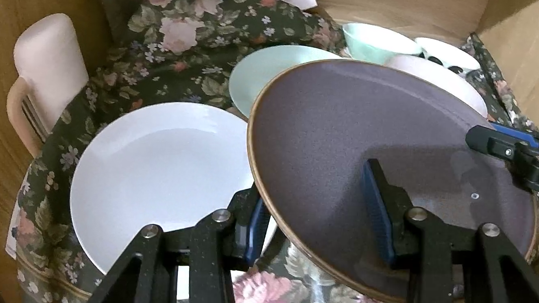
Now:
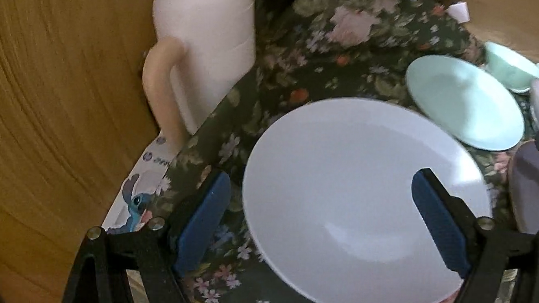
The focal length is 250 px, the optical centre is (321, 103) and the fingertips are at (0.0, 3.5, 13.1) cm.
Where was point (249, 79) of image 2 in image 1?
[78, 99]
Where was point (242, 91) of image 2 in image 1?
[72, 111]
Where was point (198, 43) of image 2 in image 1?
[38, 78]
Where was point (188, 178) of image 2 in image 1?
[39, 181]
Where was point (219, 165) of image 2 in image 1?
[63, 171]
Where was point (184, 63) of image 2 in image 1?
[33, 95]
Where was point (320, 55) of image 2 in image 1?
[159, 65]
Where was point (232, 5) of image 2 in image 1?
[53, 45]
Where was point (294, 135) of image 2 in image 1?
[106, 146]
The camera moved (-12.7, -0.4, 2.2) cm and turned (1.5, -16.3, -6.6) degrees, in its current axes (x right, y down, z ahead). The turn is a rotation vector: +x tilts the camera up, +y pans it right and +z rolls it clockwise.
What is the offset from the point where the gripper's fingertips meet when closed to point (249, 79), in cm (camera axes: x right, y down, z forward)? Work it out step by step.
Same point in image 1: (78, 99)
Lens distortion: too large to triangulate
Estimated depth ≈ 19.9 cm
Right of the camera ≈ -5.9 cm
Down from the camera ≈ -2.0 cm
From the fingertips = (right, down, depth) - fingertips = (-5.9, -2.0, 19.9) - (0.0, 3.5, 13.1) = (-5.9, -5.5, 6.8) cm
Between the fingers? no
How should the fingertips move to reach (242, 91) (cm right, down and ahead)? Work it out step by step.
Same point in image 1: (72, 111)
Lens distortion: too large to triangulate
Estimated depth ≈ 18.9 cm
Right of the camera ≈ -6.1 cm
Down from the camera ≈ -1.0 cm
From the fingertips = (right, down, depth) - fingertips = (-6.1, -1.0, 18.9) - (0.0, 3.5, 13.1) = (-6.1, -4.5, 5.8) cm
Between the fingers? no
